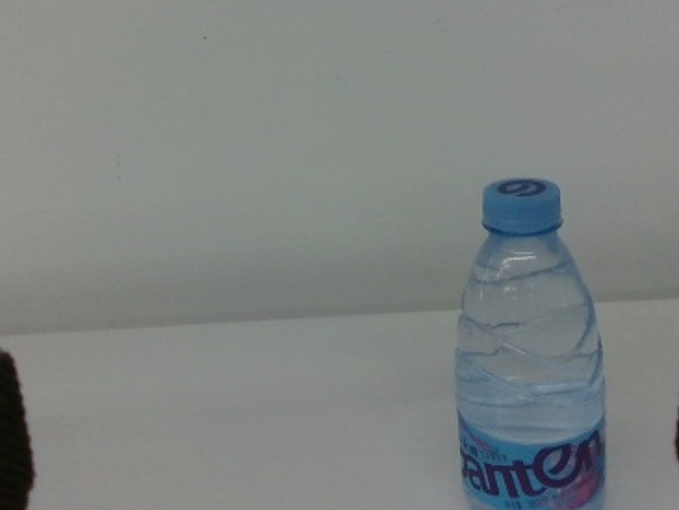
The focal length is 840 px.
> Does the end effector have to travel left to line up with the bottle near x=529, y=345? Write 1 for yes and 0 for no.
0
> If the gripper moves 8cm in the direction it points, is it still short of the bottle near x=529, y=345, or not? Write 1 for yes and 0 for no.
1
